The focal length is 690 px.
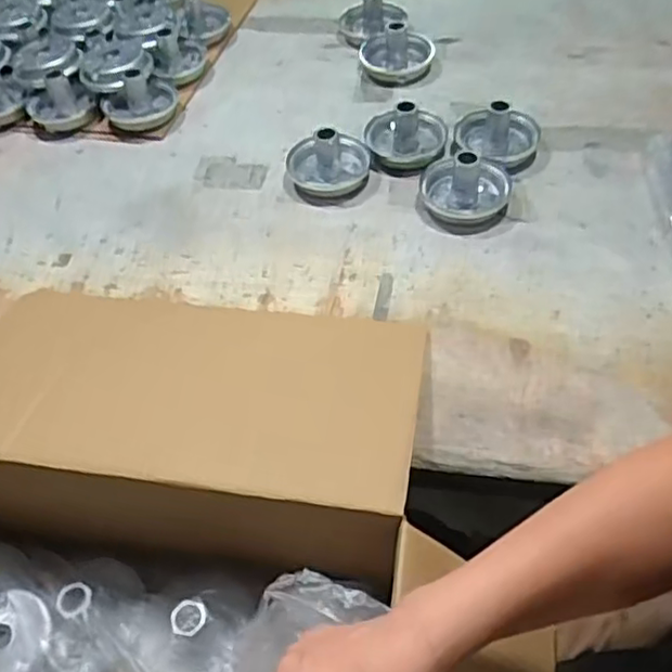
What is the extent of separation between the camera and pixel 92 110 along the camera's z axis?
2.997 ft

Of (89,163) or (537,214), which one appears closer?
(537,214)

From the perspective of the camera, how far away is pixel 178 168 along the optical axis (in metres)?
0.846

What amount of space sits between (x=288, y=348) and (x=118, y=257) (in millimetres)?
213

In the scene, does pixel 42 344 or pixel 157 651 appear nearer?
pixel 157 651

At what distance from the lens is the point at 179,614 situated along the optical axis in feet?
1.778

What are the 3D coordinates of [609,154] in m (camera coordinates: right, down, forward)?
(0.324, -0.215, 0.821)

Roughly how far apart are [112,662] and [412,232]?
488 millimetres

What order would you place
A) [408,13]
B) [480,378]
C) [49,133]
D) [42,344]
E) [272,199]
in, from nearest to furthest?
[480,378] < [42,344] < [272,199] < [49,133] < [408,13]

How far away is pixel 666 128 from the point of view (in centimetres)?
83.3

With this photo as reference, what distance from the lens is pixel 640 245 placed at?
0.714 meters

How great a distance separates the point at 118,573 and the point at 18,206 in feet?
1.504

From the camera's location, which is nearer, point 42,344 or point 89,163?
point 42,344

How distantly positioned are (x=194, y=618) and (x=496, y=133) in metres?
0.641

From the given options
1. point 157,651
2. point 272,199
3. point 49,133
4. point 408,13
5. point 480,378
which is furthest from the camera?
point 408,13

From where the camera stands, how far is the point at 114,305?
2.307 feet

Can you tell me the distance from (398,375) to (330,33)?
635 mm

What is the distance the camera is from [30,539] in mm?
651

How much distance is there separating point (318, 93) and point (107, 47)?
0.300m

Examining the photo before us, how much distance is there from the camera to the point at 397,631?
1.282 ft

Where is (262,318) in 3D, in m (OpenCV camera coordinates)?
(-0.072, -0.018, 0.684)

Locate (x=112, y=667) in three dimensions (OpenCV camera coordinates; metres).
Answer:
(-0.166, 0.245, 0.513)

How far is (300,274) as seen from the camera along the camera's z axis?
712 millimetres
